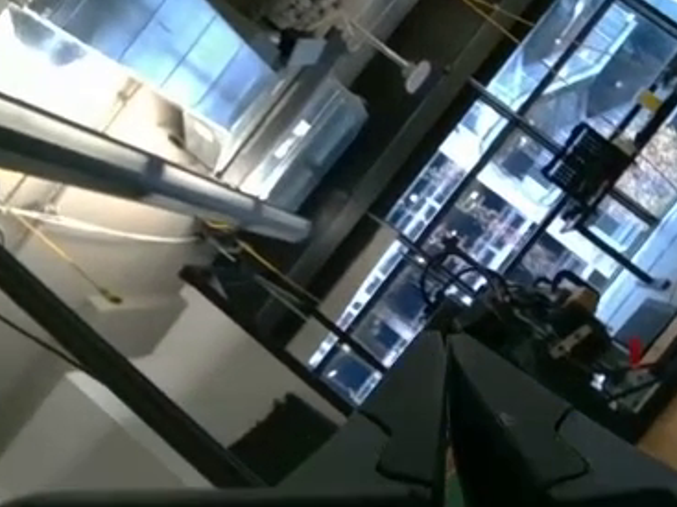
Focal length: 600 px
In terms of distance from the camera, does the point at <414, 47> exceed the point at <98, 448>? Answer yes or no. Yes.
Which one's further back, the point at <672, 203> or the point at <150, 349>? It would be the point at <150, 349>.
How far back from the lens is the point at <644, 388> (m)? The point at <644, 388> sits about 0.70 m away.
